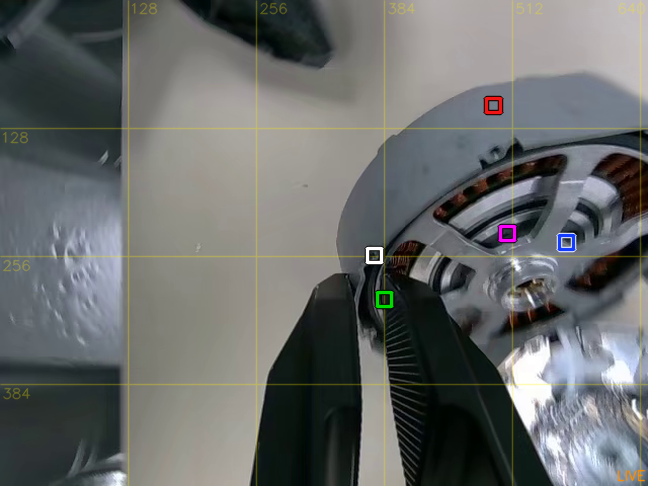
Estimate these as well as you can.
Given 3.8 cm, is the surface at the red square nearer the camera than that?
no

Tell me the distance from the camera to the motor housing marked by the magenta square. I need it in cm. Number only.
9.3

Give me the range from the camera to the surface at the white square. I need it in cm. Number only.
8.7

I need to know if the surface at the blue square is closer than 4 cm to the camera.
no

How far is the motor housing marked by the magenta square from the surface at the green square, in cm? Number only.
3.4

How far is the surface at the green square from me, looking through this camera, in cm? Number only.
8.8

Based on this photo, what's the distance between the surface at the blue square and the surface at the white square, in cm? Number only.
5.0

